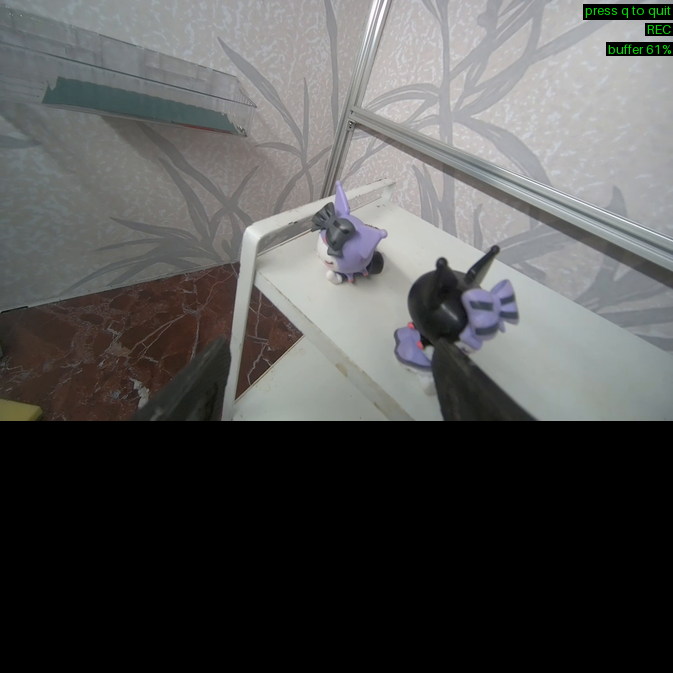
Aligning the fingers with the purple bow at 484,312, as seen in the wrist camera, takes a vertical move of 17 mm up.
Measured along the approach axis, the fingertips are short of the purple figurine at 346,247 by 45 mm.
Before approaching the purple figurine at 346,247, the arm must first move 12 mm to the right and 13 mm up.
